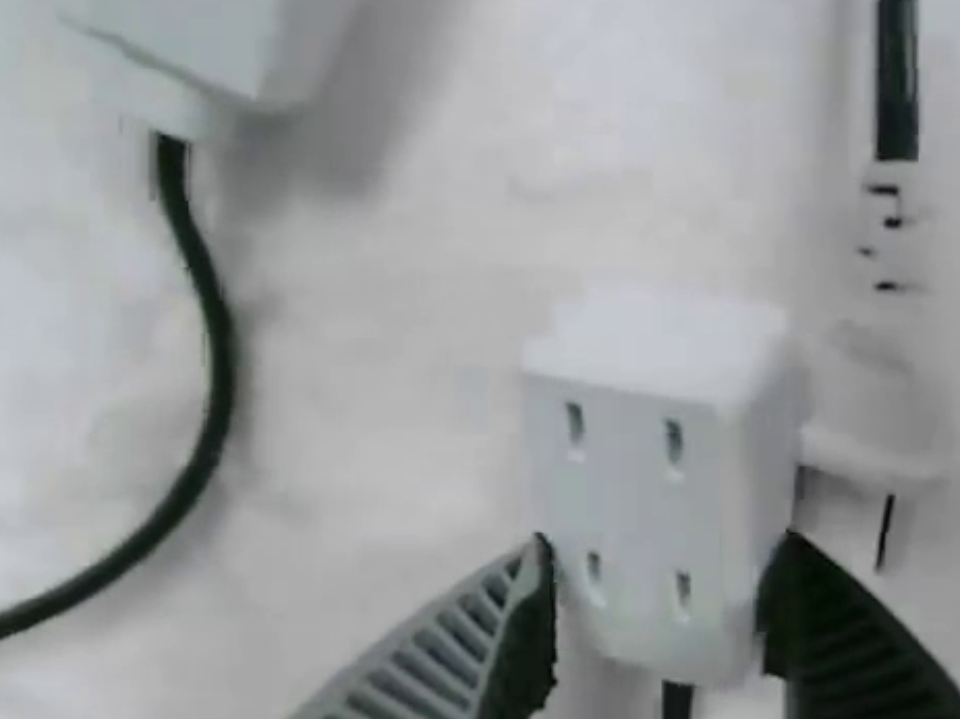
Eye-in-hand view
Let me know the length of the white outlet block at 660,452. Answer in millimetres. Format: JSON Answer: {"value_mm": 50}
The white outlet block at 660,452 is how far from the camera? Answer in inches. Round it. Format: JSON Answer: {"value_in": 4}
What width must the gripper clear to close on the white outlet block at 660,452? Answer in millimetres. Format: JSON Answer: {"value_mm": 34}
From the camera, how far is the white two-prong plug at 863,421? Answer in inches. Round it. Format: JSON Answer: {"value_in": 5}
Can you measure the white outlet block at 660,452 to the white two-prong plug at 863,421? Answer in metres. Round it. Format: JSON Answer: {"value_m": 0.03}
